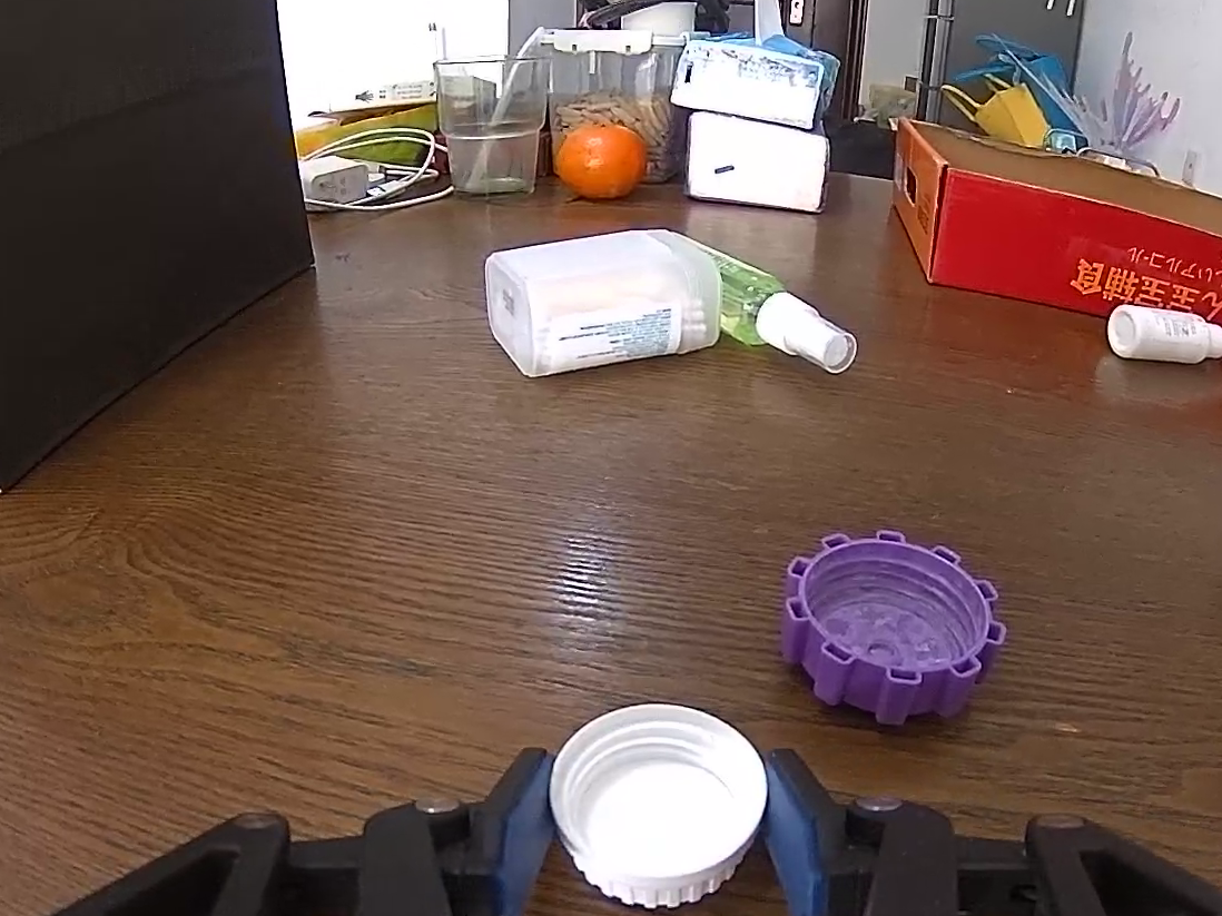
- To group a napkin with the purple toothed cap seen at (893, 632), which side of the photo, left or right, should it be placed on?
= right
- Once the image is turned upside down by a half-turn rotation, is the purple toothed cap seen at (893, 632) on the left or right of the white screw cap seen at (660, 808)?
= left
